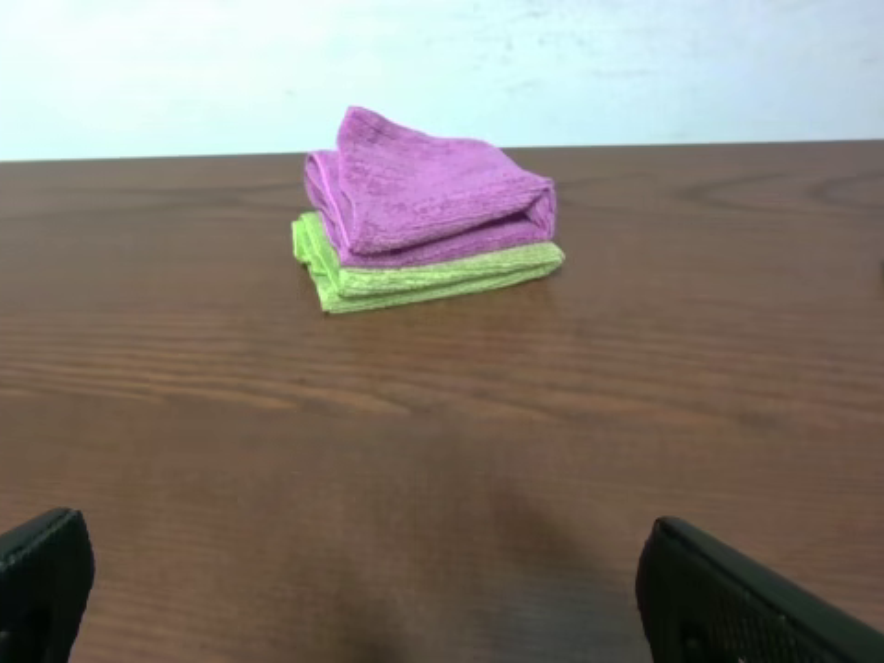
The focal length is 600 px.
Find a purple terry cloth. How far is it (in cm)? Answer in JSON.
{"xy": [426, 201], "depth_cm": 36.8}
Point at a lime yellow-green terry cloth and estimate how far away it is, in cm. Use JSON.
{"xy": [358, 288], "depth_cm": 37.0}
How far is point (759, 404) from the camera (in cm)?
30.0
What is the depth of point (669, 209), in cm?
46.1
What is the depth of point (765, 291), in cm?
37.0
